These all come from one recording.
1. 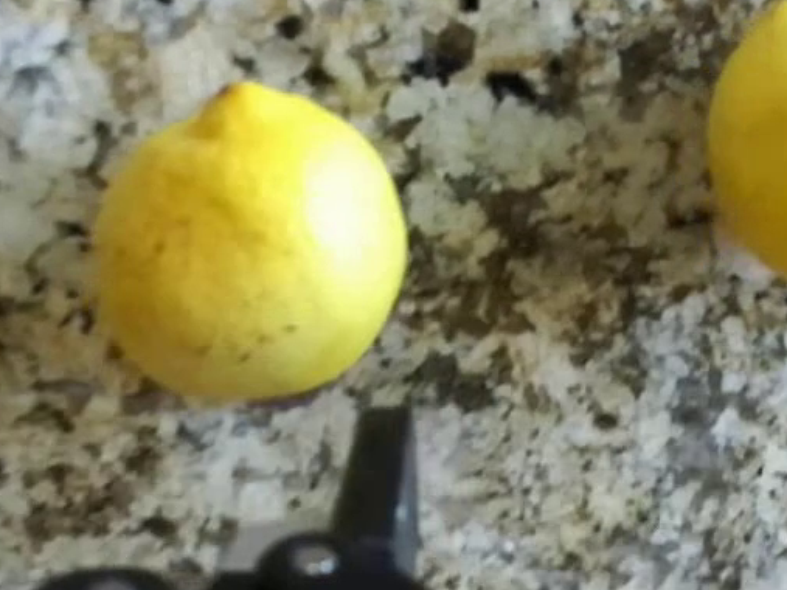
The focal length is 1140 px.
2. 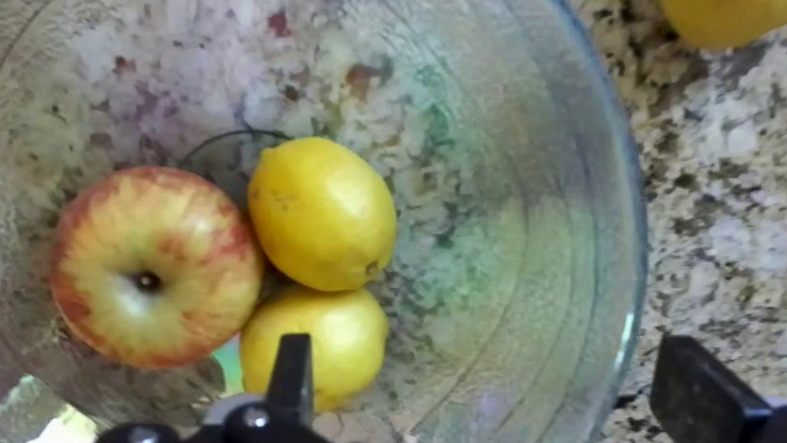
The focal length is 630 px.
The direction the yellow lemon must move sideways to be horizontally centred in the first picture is right.
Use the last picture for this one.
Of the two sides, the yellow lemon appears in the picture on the right.
